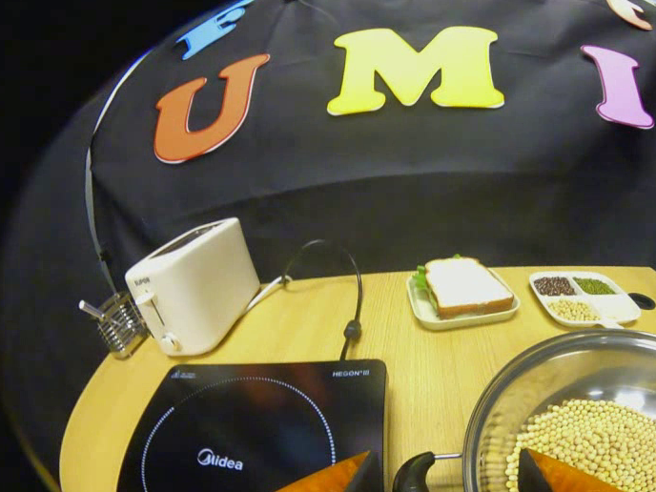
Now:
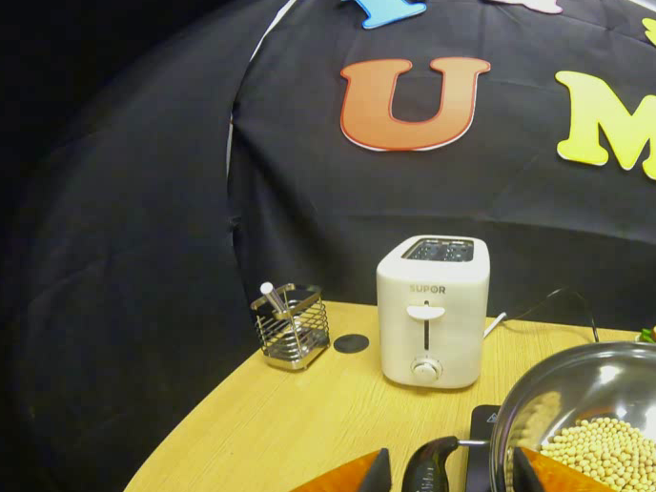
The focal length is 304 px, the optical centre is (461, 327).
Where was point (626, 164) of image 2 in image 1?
[409, 100]
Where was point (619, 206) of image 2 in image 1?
[408, 144]
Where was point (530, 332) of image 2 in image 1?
[305, 290]
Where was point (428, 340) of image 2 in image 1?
[162, 319]
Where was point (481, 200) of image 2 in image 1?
[262, 177]
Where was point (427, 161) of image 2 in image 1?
[218, 158]
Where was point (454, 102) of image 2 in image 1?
[233, 100]
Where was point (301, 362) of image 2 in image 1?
[126, 351]
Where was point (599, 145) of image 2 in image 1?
[374, 90]
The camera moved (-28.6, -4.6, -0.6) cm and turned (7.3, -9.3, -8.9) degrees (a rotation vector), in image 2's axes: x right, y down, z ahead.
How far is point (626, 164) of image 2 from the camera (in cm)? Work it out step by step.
Same point in image 1: (409, 100)
Lens distortion: too large to triangulate
Depth ≈ 45.6 cm
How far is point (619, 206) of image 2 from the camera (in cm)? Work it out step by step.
Same point in image 1: (408, 144)
Lens distortion: too large to triangulate
Depth ≈ 49.9 cm
